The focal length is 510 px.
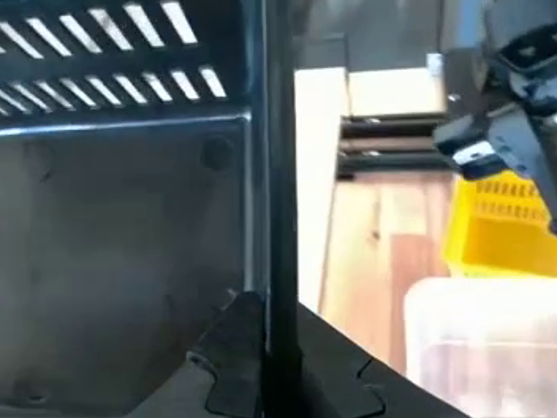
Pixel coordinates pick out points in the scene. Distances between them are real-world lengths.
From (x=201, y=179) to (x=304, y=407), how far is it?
0.114 m

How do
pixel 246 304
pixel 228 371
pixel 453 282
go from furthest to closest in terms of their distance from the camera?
pixel 453 282, pixel 246 304, pixel 228 371

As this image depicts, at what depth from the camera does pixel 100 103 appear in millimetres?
176

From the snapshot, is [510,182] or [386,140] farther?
[386,140]

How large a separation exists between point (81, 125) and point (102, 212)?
0.034m

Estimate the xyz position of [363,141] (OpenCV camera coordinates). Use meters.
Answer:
(0.094, -0.076, 0.600)

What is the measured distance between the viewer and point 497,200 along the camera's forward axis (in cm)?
50.9

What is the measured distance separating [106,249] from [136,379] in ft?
0.154

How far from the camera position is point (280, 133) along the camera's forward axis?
97mm

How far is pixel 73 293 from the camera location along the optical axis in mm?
178

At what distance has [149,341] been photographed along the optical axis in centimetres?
17.1

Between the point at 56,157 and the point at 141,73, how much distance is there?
5.6 centimetres

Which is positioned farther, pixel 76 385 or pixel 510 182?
pixel 510 182

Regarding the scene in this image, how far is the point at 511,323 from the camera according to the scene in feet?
1.420

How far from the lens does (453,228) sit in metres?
0.476

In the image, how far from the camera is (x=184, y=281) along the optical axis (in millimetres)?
172

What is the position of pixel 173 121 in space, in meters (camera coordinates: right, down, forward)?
(-0.038, -0.032, 0.183)

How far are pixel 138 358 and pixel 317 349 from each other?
11.1 centimetres

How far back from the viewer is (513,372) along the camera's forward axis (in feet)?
1.365

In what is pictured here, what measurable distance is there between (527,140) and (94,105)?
29.0 cm

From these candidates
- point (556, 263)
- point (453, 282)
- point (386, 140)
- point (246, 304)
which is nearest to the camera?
point (246, 304)

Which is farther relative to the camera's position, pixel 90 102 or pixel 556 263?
pixel 556 263

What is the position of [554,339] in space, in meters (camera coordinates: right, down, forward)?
(0.219, 0.105, 0.428)
